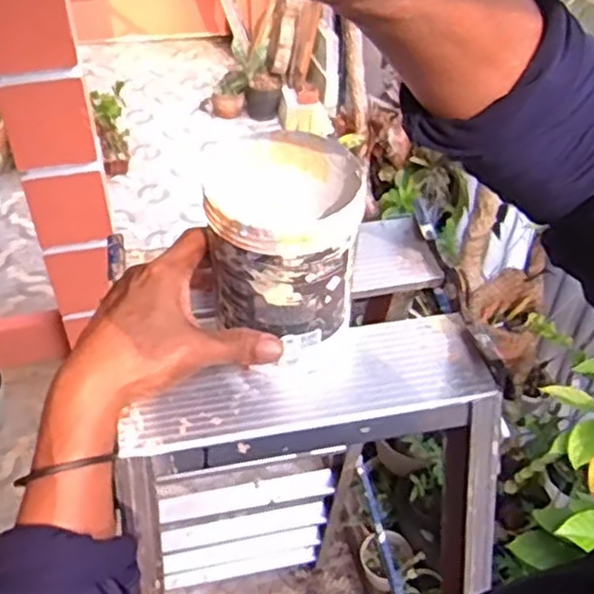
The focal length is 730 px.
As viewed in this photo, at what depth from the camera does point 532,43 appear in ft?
1.10

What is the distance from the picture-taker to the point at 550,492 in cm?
216.8

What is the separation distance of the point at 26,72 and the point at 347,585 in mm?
1809

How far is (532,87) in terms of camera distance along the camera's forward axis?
34.3 centimetres

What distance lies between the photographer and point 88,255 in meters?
2.47

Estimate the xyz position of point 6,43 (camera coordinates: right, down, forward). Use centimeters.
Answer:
(-80.5, -70.2, 195.3)

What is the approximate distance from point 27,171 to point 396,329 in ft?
6.32

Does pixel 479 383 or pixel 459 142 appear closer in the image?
pixel 459 142

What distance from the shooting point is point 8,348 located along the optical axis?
2.62 meters

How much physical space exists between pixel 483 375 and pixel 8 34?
1.86 metres

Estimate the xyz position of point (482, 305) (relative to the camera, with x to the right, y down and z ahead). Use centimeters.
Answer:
(44.4, 2.0, 176.2)

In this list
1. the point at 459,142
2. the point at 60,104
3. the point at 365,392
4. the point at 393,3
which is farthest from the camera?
the point at 60,104

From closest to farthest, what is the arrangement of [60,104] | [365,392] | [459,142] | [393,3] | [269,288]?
[393,3], [459,142], [269,288], [365,392], [60,104]

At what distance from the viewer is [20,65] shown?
2005 millimetres

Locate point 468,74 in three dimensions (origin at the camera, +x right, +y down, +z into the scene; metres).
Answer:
(0.079, -0.102, 0.331)

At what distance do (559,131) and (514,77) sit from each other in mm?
47

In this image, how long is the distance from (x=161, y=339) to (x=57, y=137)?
6.277 feet

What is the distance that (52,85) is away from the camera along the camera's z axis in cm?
206.6

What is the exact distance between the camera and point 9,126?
7.073ft

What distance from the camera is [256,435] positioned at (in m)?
0.51

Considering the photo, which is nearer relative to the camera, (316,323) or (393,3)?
(393,3)

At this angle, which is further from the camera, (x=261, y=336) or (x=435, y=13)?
(x=261, y=336)

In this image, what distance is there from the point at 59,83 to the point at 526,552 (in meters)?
1.71
